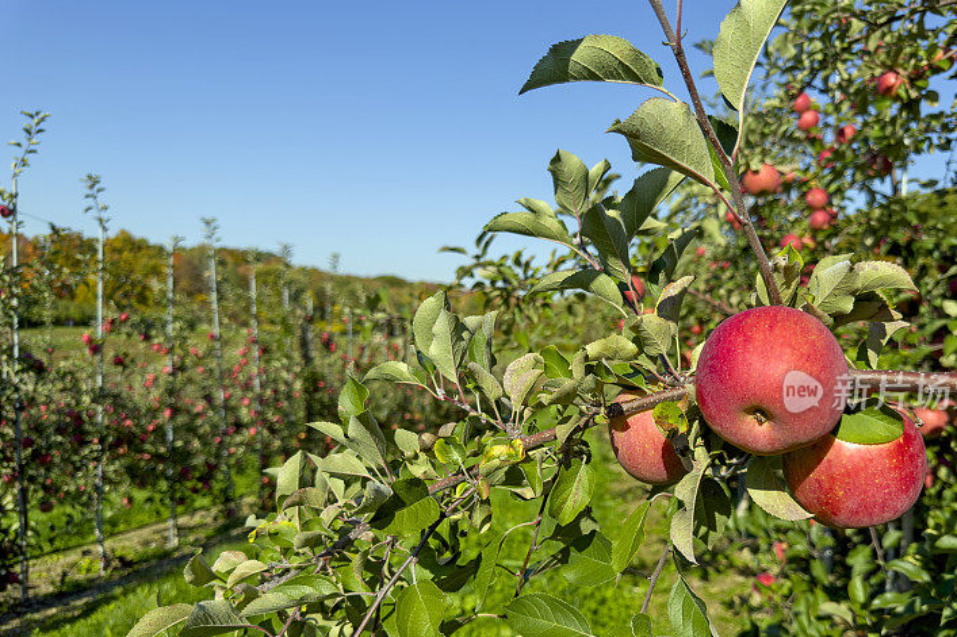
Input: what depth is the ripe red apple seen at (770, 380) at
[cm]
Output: about 41 cm
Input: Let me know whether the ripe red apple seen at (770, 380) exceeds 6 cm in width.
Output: yep
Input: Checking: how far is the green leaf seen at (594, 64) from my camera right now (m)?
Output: about 0.39 m
